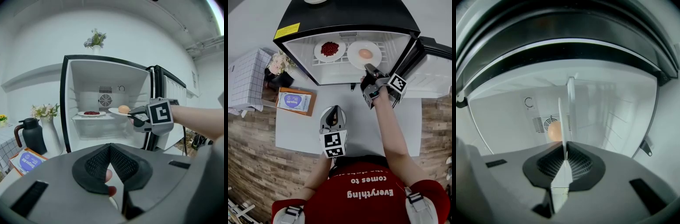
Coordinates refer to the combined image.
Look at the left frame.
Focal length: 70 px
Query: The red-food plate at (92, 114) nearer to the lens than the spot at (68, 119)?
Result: no
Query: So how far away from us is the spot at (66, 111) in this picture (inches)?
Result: I'd estimate 8.4 inches.
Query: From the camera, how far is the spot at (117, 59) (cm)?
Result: The camera is 23.5 centimeters from the spot at (117, 59).
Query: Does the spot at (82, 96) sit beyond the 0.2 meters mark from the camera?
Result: yes
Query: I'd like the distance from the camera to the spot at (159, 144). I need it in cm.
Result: 29.5 centimeters or so.
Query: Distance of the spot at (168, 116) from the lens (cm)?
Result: It's roughly 12.0 centimeters from the lens.
